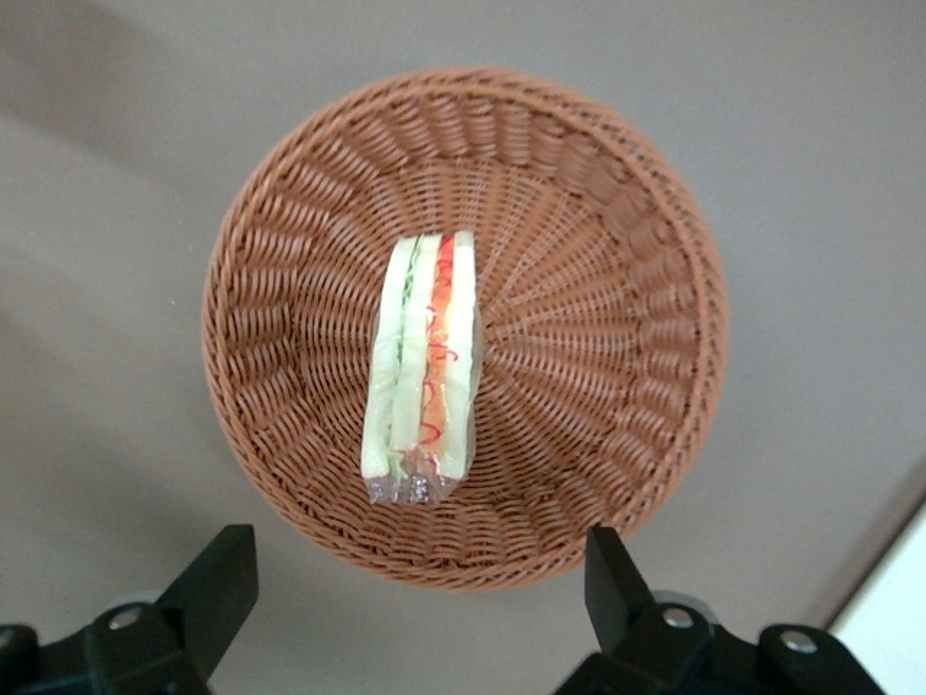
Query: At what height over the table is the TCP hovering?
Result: 21.1 cm
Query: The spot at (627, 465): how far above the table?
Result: 3.8 cm
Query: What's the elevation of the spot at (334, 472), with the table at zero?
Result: 2.4 cm
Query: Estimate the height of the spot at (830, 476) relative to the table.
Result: 0.0 cm
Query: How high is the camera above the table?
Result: 36.5 cm
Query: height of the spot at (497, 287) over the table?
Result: 1.6 cm
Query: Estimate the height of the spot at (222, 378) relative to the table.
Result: 5.5 cm
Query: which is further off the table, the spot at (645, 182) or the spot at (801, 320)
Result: the spot at (645, 182)
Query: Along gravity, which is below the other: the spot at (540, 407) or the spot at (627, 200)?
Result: the spot at (540, 407)
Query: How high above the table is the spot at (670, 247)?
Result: 4.9 cm
